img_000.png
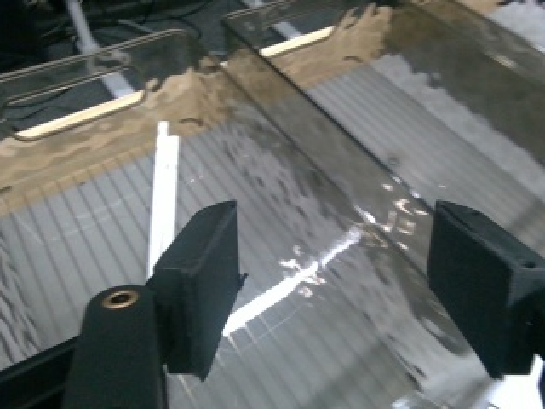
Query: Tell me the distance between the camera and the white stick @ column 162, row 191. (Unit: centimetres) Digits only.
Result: 25.6
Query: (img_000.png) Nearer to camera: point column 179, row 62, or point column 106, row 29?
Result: point column 179, row 62
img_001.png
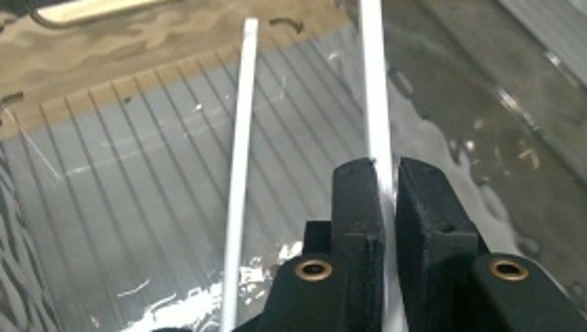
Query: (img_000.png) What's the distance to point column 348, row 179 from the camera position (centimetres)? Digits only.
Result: 21.5
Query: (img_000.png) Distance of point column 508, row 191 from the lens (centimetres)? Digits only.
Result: 27.5
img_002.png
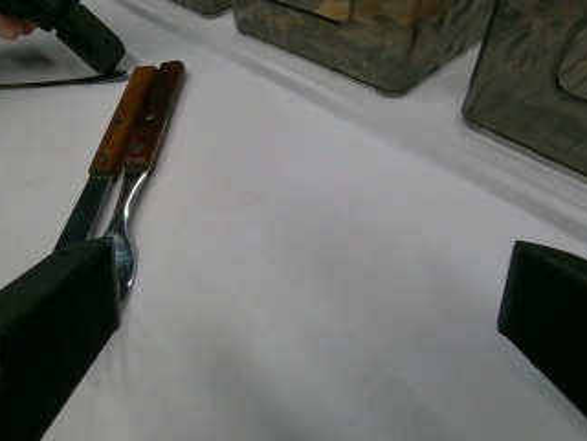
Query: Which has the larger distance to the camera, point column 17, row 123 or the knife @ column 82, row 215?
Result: point column 17, row 123
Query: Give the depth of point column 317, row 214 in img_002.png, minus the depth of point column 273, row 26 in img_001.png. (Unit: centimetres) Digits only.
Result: -7.0
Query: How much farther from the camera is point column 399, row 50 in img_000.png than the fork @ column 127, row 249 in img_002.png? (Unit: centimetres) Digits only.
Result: 17.7
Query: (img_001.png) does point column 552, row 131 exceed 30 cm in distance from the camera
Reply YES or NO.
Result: NO
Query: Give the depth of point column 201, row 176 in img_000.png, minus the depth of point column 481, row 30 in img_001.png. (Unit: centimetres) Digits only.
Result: 10.1
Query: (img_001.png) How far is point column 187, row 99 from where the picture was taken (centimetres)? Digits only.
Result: 21.8
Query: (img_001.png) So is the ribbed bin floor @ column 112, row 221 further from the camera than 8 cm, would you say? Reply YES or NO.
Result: YES
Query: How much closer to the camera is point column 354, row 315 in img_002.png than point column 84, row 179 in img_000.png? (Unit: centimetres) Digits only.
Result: 12.0
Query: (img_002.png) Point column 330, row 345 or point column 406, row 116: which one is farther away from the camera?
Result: point column 406, row 116
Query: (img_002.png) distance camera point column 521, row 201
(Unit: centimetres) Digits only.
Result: 17.0
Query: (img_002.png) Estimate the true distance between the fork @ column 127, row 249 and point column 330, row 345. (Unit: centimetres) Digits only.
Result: 9.4
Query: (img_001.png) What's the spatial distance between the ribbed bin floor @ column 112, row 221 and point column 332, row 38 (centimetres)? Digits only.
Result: 14.1
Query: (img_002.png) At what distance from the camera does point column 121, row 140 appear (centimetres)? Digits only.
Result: 20.4
